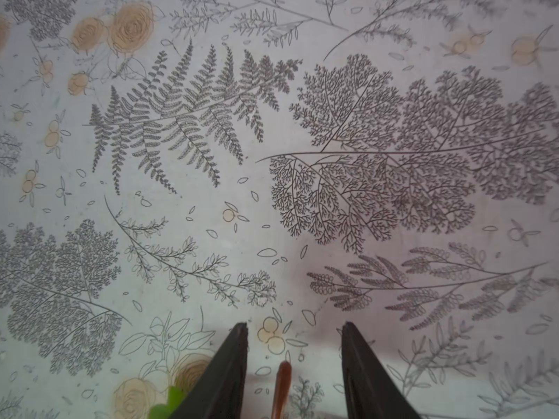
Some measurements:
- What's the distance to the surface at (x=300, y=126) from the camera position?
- 5.5 in from the camera.
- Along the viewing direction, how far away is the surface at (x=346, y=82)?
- Estimated at 5.4 in.
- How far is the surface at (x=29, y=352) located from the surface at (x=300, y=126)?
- Just about 8.8 in.
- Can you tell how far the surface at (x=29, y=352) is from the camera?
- 6.6 in.
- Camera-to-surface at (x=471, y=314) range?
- Around 4.2 in.
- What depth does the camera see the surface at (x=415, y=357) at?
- Approximately 4.4 in.
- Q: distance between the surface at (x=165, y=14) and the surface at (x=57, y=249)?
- Around 6.9 in.
